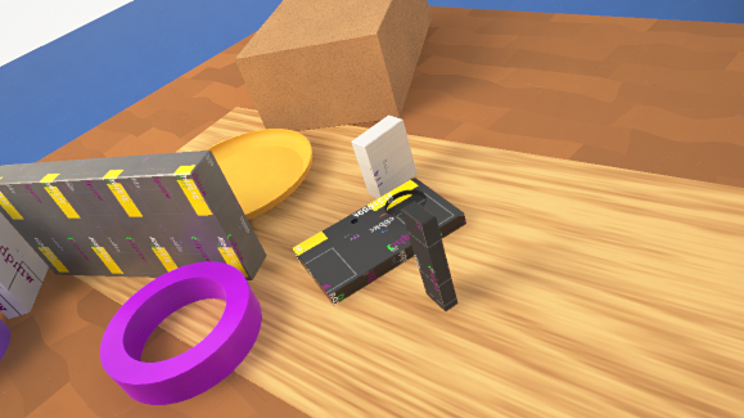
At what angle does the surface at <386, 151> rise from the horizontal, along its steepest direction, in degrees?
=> About 90°.
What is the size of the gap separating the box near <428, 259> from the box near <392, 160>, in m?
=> About 0.11 m.
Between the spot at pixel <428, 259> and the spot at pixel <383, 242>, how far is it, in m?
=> About 0.08 m.
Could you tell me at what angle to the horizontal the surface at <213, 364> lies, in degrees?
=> About 90°.
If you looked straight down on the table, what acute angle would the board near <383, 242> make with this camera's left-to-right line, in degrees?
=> About 30°.
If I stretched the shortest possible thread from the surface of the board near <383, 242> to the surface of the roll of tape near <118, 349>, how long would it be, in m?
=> About 0.04 m.
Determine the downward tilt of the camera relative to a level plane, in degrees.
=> About 36°.
